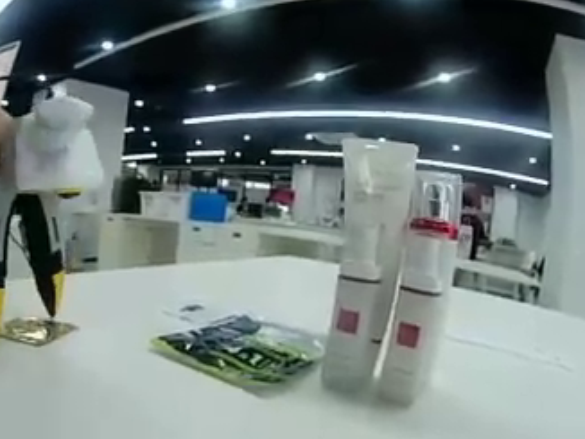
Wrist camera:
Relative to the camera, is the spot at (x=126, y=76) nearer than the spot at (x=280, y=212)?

yep

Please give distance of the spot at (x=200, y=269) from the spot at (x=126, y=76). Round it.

4.8 m

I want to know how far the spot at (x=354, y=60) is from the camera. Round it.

4.0 m

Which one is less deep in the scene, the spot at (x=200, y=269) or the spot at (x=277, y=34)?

the spot at (x=200, y=269)

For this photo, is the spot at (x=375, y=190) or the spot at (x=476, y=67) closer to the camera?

the spot at (x=375, y=190)

